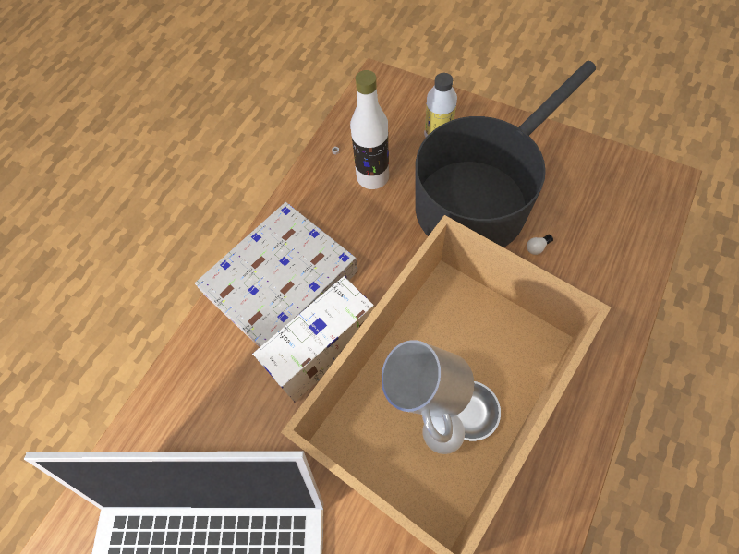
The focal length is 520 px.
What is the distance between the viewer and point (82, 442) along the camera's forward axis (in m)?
1.401

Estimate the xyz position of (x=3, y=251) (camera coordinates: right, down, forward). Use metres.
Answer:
(-1.189, -0.082, 1.676)

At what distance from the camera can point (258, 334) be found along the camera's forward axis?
2.527 feet

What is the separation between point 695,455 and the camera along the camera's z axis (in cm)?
131.1

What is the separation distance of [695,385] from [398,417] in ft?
3.435

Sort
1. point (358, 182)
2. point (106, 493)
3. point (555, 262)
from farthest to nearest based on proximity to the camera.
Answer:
1. point (358, 182)
2. point (555, 262)
3. point (106, 493)

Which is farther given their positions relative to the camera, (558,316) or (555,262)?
(555,262)

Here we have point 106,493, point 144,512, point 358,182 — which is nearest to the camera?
point 106,493

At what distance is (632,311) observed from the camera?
0.809 metres

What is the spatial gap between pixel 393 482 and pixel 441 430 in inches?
4.41

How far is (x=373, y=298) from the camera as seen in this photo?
840 millimetres

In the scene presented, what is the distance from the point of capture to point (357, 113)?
78.7 cm

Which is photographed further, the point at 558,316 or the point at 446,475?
the point at 558,316

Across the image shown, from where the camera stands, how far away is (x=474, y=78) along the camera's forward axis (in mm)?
1896

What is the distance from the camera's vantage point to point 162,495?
660mm

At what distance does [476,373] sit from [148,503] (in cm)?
49.0

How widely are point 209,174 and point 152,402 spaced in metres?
1.144

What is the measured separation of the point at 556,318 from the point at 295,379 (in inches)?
15.65

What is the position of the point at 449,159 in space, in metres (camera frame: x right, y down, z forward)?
(0.144, -0.212, 0.928)

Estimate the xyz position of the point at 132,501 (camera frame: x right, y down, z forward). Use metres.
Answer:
(-0.314, 0.298, 0.683)

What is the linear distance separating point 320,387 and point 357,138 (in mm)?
397

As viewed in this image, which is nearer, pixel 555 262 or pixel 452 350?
pixel 452 350

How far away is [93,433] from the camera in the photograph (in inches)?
55.53
